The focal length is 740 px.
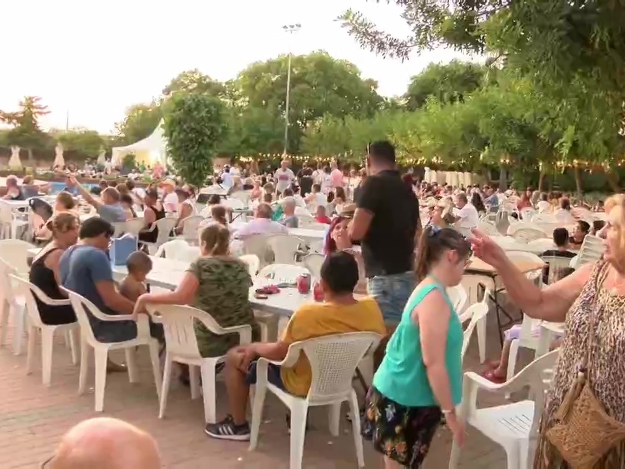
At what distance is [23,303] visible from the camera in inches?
236

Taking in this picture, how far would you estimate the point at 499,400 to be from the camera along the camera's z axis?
514 centimetres

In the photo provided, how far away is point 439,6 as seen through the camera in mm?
5603

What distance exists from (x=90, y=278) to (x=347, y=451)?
7.02ft

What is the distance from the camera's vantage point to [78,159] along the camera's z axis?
49.7 meters

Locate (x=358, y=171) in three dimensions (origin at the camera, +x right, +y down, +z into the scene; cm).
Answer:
(179, -245, 2869)

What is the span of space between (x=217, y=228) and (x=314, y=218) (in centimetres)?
640

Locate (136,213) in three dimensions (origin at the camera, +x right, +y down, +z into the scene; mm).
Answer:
(-2673, -322, 11370)

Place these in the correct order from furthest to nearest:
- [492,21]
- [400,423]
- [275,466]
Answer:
[492,21], [275,466], [400,423]

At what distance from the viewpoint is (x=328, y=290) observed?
12.7 ft

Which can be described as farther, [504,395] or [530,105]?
[530,105]

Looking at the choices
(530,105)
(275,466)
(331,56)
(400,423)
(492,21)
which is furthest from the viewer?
(331,56)

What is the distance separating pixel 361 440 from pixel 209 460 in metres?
0.85

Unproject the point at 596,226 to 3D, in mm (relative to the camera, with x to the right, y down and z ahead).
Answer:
(3447, -99, 8782)

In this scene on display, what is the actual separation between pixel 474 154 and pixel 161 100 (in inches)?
1885

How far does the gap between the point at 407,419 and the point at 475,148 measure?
20.9m

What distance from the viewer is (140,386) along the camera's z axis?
5.41m

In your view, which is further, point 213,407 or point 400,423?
point 213,407

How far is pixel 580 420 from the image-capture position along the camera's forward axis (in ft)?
7.21

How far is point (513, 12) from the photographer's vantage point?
4.08 meters

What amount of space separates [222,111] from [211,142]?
104 centimetres

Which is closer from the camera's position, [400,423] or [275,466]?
[400,423]

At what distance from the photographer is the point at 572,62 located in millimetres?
4142
